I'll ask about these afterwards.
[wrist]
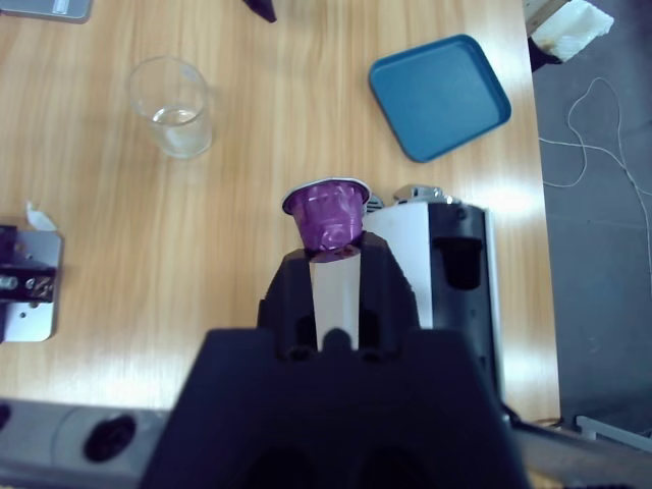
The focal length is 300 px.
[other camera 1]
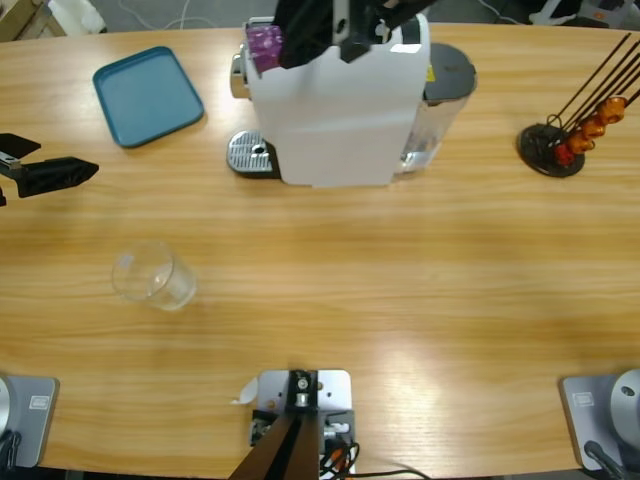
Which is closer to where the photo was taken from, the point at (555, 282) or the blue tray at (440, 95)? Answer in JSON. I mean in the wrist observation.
{"value": "blue tray at (440, 95)"}

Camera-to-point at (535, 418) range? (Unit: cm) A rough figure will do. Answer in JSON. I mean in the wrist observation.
{"value_cm": 47}

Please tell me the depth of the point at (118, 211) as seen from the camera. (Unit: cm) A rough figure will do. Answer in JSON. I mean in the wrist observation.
{"value_cm": 34}

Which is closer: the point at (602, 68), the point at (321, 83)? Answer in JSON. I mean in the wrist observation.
{"value": "point at (321, 83)"}

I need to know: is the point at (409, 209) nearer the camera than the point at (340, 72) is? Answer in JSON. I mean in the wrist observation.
{"value": true}

